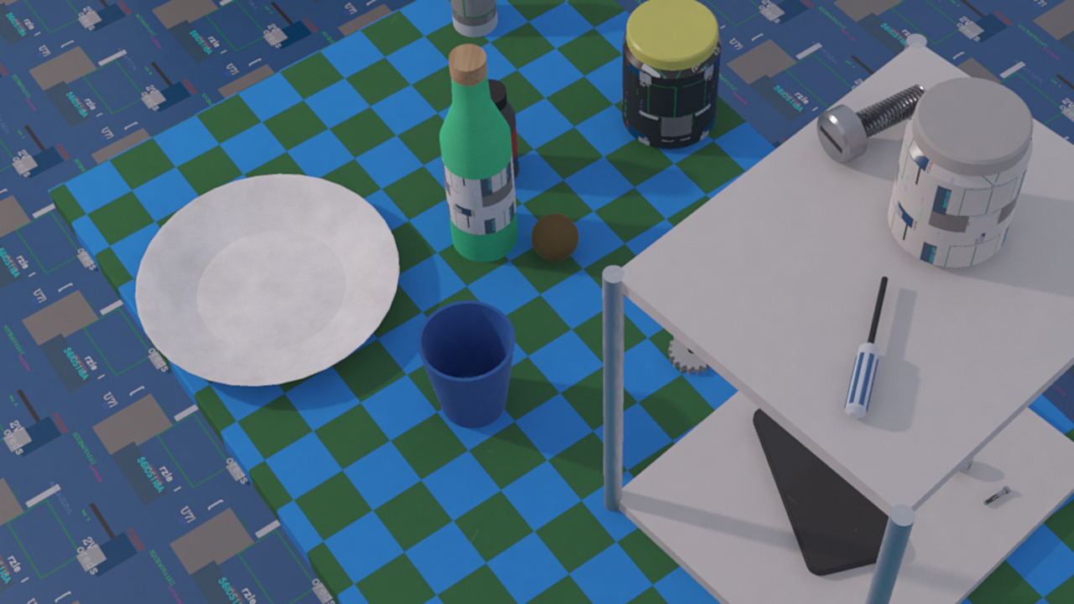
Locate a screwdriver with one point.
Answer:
[865,365]

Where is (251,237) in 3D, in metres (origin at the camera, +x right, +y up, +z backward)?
(-0.261, 0.059, -1.530)

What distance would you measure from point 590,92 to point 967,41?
1.115 meters

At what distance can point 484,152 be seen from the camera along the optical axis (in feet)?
4.571

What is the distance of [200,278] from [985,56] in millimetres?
1455

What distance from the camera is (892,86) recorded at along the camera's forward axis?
1.196 m

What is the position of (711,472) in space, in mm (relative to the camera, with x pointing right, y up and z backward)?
(142, -138, -1359)

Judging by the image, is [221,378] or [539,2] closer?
[221,378]

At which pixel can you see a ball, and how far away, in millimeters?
(555, 237), 1474 millimeters

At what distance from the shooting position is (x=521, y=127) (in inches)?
63.06

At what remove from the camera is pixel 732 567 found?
130.9cm

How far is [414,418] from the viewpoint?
141.5 cm

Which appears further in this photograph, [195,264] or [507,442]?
[195,264]

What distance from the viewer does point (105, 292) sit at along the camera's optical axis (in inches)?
91.50

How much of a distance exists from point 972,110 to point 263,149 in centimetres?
77.1

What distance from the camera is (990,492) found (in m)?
1.339

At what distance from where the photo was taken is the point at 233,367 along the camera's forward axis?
56.48 inches

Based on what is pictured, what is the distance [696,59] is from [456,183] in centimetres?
24.6
